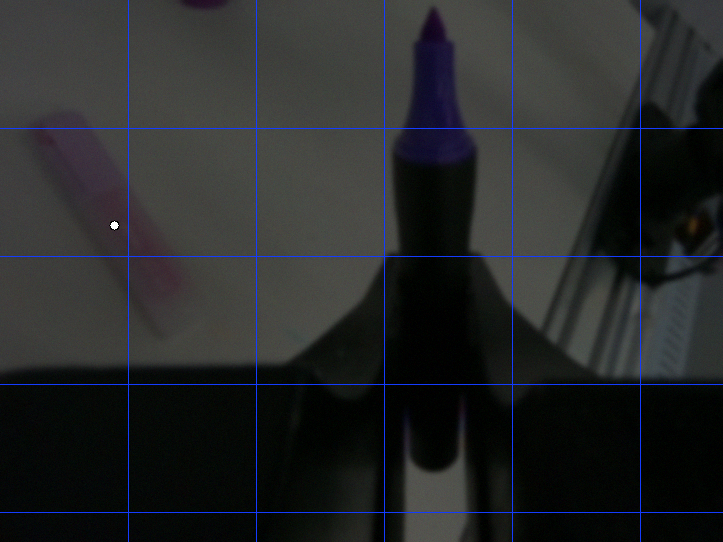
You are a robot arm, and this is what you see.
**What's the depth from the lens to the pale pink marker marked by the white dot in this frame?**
Its depth is about 258 mm.

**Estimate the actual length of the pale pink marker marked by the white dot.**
Somewhere around 114 mm.

